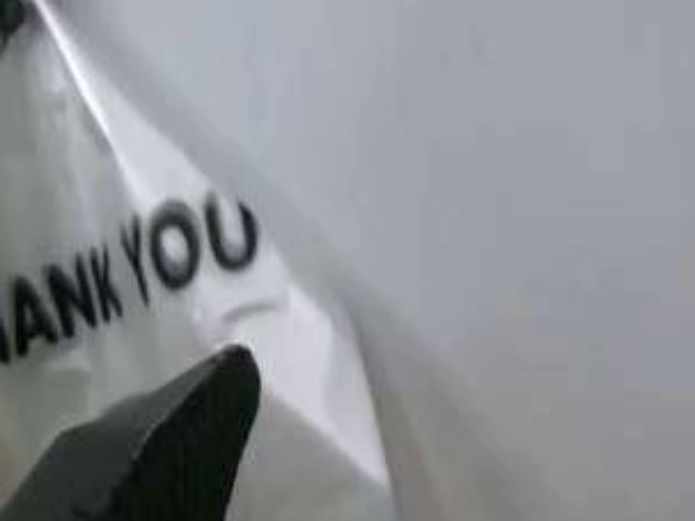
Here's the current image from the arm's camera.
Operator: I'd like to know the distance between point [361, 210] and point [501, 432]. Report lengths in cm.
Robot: 12.1 cm
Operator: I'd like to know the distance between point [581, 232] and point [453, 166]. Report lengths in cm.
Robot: 7.3 cm
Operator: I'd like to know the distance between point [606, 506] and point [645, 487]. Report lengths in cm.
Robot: 2.3 cm
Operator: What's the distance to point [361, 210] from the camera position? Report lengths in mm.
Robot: 415 mm
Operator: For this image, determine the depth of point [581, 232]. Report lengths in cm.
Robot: 38.2 cm
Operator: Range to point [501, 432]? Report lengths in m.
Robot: 0.407 m
